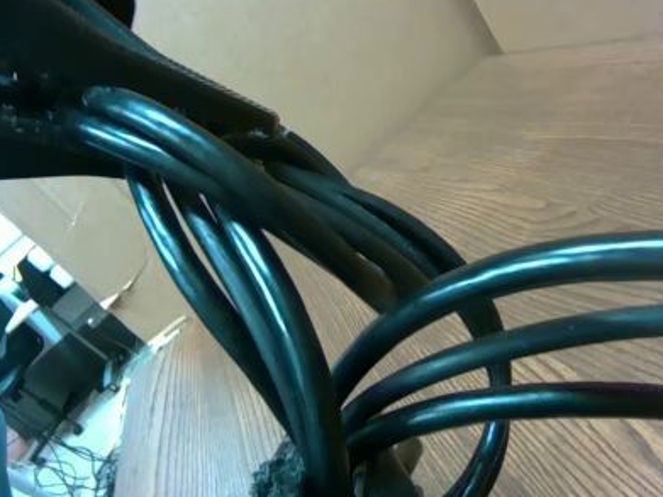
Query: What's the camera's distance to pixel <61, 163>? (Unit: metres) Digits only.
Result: 0.100
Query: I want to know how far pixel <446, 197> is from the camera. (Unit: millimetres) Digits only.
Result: 637
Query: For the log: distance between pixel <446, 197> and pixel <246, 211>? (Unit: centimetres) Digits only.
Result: 56.9
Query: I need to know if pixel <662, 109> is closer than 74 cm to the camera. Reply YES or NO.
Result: YES
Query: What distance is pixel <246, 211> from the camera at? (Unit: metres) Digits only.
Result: 0.090
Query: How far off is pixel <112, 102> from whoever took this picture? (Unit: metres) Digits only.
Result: 0.094
